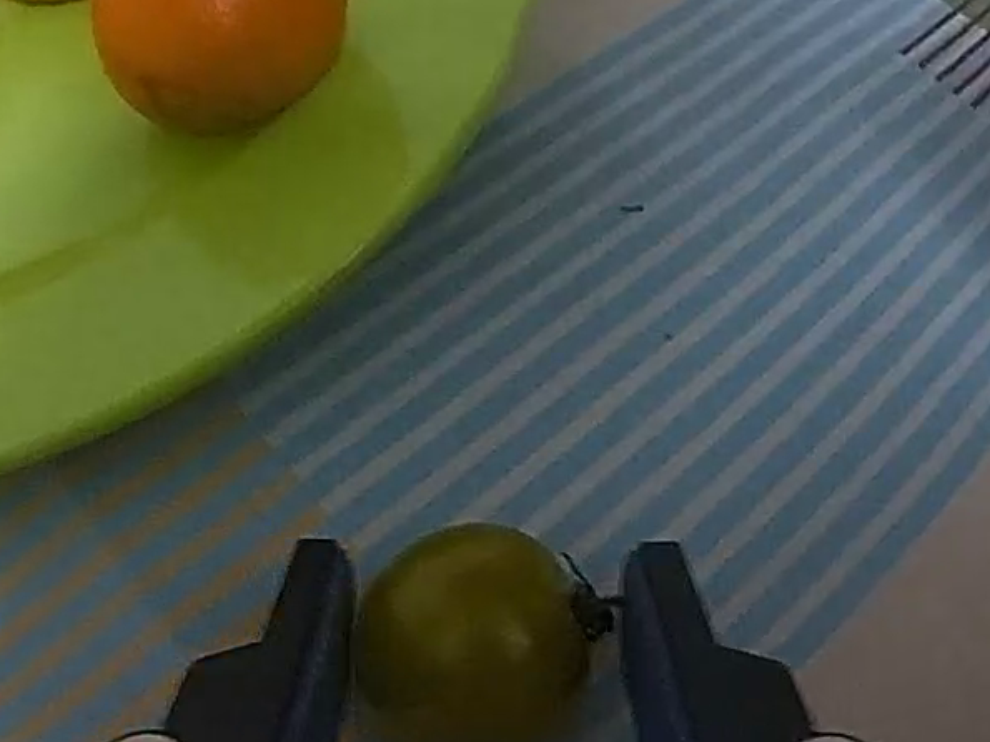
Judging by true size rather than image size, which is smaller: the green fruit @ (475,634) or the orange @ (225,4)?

the green fruit

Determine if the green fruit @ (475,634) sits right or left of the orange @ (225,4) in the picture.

right

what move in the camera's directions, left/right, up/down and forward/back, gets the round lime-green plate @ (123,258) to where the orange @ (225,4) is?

right by 0.6 inches; up by 1.5 inches; back by 0.1 inches

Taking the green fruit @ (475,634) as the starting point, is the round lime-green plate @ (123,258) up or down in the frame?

up

